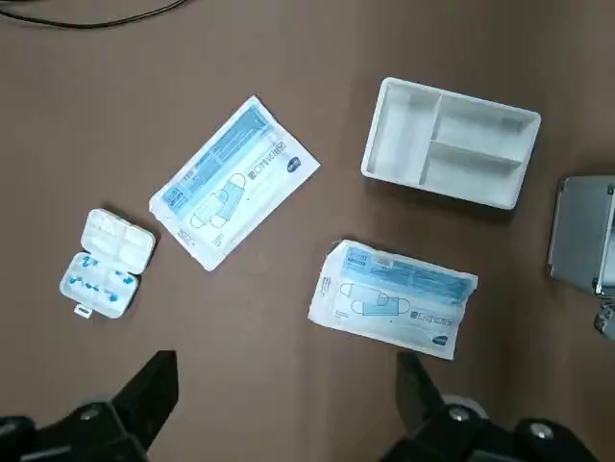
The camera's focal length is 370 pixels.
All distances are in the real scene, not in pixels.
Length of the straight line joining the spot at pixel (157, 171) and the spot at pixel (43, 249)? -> About 234mm apart.
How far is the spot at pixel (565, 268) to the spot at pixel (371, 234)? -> Roughly 284mm.
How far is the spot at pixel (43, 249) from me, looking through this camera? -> About 608mm.
